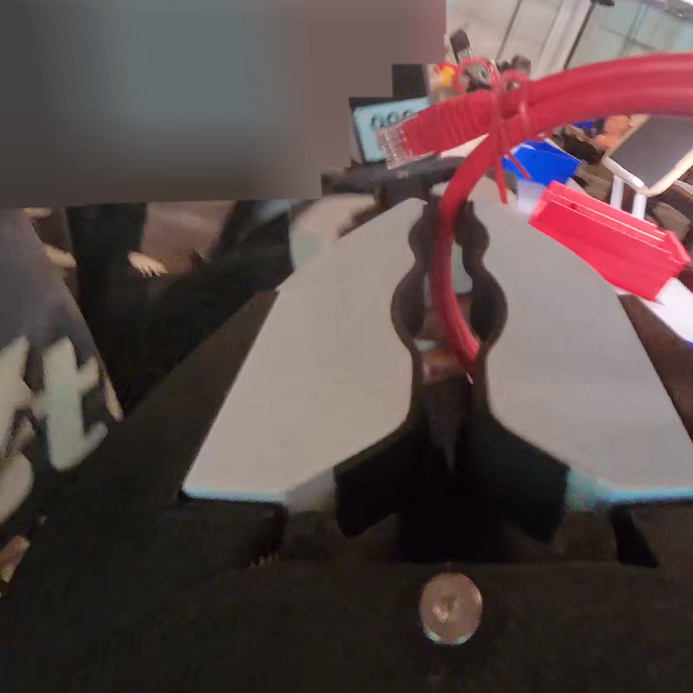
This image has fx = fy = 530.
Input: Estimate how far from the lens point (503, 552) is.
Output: 36.9 centimetres
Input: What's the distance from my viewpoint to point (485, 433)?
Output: 7.7 centimetres
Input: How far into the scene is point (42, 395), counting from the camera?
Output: 31.7 centimetres
